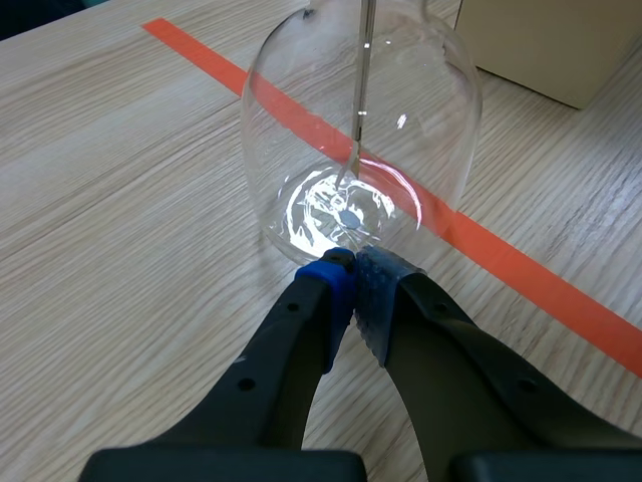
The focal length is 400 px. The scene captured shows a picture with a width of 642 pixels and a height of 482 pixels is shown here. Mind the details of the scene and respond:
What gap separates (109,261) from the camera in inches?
7.34

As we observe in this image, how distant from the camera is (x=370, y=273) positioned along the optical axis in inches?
5.26

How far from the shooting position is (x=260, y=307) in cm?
17.1

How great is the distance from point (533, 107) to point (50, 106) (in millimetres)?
309

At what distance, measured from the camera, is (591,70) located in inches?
8.77

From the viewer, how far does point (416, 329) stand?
109mm

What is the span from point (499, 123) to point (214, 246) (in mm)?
180

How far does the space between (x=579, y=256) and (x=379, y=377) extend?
111 mm

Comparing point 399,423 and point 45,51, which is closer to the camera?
point 399,423

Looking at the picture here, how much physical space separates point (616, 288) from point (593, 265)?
0.013m

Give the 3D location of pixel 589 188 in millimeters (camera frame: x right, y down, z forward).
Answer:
(139, -32, 205)

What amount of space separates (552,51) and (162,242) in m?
0.243

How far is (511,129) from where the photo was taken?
0.760 feet

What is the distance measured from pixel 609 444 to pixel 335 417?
0.098 m

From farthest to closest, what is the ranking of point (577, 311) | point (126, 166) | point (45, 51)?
point (45, 51)
point (126, 166)
point (577, 311)

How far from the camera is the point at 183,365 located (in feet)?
0.519

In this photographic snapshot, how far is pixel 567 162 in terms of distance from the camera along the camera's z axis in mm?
216

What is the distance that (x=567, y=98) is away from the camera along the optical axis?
24.0cm

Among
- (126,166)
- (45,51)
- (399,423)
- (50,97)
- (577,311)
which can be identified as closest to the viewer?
(399,423)

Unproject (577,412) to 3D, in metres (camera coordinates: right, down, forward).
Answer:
(0.046, 0.030, 0.071)

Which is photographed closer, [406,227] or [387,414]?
[387,414]

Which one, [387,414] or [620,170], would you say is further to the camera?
[620,170]

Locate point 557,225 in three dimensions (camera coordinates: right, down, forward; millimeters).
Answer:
(114, -12, 192)
